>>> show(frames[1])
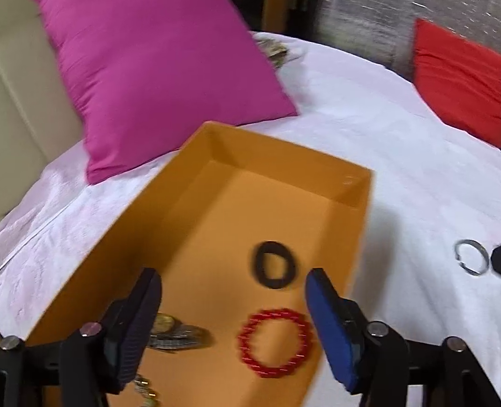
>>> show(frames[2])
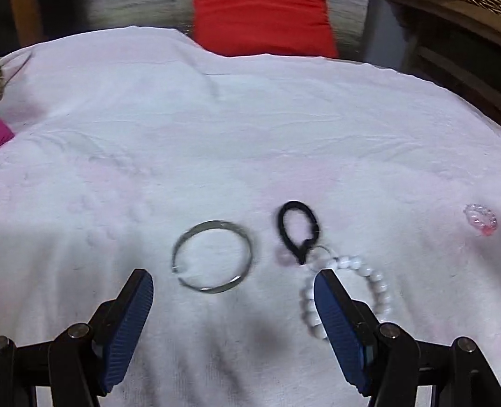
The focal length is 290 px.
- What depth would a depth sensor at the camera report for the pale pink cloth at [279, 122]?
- 33.7 centimeters
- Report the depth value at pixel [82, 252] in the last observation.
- 19.5 centimeters
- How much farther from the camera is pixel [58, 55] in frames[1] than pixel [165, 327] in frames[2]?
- 13.4 centimeters
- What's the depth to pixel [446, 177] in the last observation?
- 28.2 centimeters
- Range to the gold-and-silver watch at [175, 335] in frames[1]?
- 21.6 centimeters
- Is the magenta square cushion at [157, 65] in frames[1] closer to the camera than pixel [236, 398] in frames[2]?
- Nope
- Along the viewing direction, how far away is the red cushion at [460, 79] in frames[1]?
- 69.8 centimeters
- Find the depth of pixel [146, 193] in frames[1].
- 25.9 centimeters
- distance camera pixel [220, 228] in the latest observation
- 22.4 centimeters
